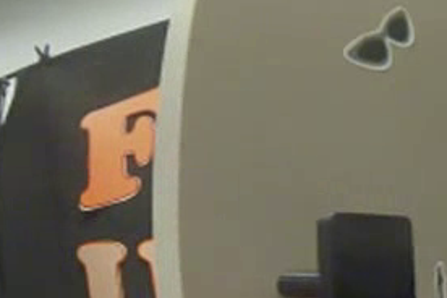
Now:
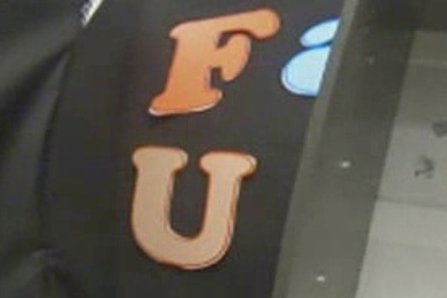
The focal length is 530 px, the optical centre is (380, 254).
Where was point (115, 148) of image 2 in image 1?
[60, 247]
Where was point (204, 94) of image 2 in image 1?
[125, 183]
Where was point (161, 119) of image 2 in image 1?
[91, 213]
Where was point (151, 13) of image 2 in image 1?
[59, 105]
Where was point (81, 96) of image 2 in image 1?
[17, 199]
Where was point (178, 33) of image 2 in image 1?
[88, 123]
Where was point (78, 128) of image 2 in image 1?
[21, 231]
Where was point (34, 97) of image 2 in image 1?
out of view
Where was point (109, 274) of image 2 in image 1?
out of view
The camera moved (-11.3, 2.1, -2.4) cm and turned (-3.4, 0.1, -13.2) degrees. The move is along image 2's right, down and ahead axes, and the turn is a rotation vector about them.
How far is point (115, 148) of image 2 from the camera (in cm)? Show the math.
Match in image 1: (60, 247)
Lens distortion: too large to triangulate
Depth by eye ~ 112.4 cm
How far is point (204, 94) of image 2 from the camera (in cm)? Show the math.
Match in image 1: (125, 183)
Lens distortion: too large to triangulate
Depth by eye ~ 110.2 cm
